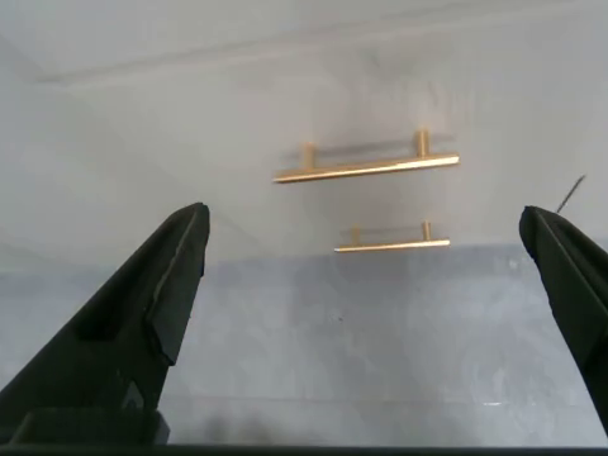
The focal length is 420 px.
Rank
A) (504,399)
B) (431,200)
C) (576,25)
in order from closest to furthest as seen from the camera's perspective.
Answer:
(576,25), (431,200), (504,399)

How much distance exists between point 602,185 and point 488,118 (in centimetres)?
21.5

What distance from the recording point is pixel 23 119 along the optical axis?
0.331 meters

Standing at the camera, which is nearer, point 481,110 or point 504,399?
point 481,110

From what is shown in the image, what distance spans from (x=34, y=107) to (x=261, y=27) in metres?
0.190

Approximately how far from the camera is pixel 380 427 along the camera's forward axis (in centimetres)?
71.7

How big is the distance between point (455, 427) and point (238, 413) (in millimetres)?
397

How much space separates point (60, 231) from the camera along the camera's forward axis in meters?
0.571

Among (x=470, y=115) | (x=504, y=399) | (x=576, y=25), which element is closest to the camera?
(x=576, y=25)

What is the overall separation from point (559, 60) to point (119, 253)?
2.100 feet

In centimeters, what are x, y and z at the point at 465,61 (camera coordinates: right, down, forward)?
(10.4, -10.7, 25.6)

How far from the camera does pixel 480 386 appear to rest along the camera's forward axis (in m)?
0.682

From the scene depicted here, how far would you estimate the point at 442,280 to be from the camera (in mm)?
742

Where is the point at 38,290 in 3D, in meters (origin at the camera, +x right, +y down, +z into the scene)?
(-0.616, 0.146, 1.009)

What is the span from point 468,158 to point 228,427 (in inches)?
26.69

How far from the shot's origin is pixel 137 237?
1.943 ft

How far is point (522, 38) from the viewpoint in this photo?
0.237 meters

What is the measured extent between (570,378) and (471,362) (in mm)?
158

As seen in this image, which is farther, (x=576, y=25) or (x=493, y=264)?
(x=493, y=264)

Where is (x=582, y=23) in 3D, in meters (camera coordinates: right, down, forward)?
(0.161, -0.119, 0.224)

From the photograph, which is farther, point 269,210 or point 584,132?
point 269,210

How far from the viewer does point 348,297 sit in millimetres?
787

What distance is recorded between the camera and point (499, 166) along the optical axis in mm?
382
